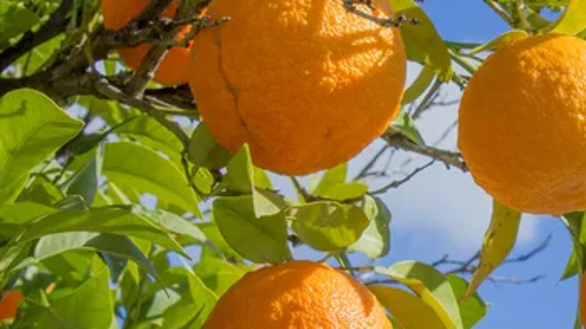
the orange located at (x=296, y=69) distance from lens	25.0 inches
